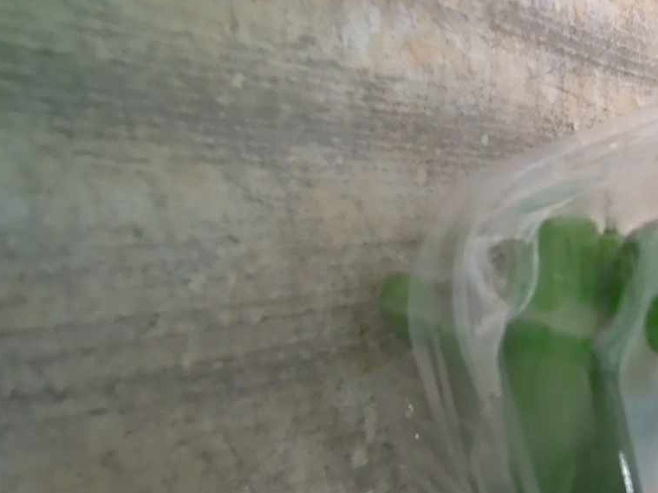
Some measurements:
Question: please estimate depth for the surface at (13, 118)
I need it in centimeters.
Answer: around 10.3 cm

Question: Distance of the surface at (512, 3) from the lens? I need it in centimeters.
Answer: around 16.2 cm

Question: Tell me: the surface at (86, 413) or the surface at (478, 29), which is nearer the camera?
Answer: the surface at (86, 413)

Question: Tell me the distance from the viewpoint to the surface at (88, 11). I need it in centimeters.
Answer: around 10.8 cm

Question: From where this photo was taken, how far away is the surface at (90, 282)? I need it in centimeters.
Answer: around 10.7 cm

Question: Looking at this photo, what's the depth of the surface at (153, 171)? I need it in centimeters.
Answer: around 11.2 cm

